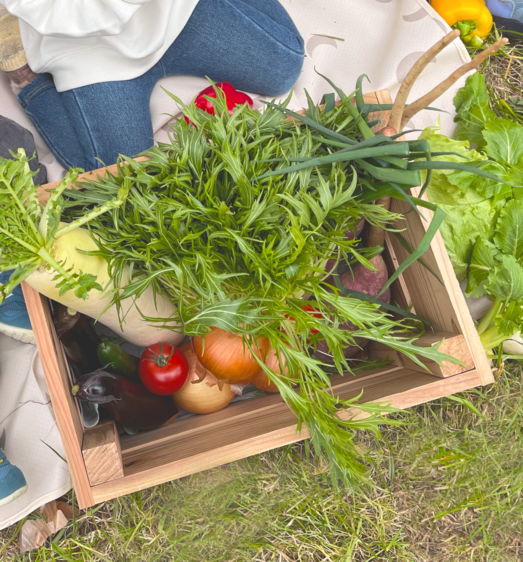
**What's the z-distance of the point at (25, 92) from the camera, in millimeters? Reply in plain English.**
In camera coordinates, the point at (25, 92) has a depth of 937 mm.

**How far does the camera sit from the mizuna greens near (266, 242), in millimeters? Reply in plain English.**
The mizuna greens near (266, 242) appears at a camera distance of 682 mm.

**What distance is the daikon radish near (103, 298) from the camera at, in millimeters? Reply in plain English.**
The daikon radish near (103, 298) has a depth from the camera of 689 mm.

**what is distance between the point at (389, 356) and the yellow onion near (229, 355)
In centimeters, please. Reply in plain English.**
The distance of the point at (389, 356) from the yellow onion near (229, 355) is about 25.8 cm.

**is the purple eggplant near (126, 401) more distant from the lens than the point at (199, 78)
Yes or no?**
No.

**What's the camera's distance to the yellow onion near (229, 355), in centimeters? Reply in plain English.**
From where the picture was taken, the yellow onion near (229, 355) is about 75.9 cm away.

